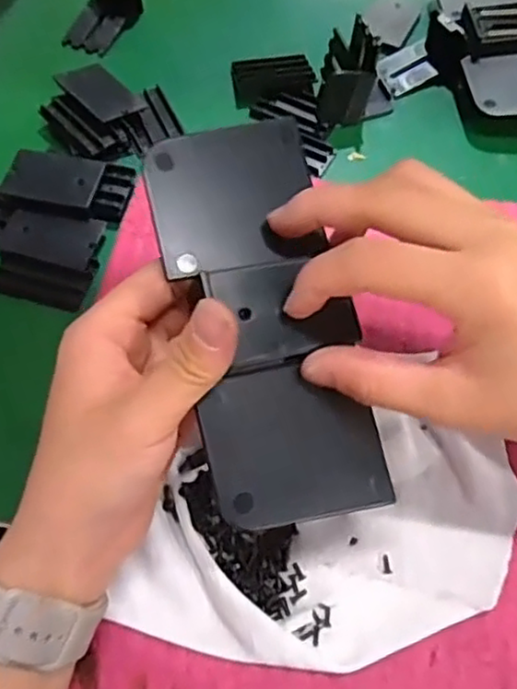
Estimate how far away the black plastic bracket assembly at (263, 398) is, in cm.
26.5
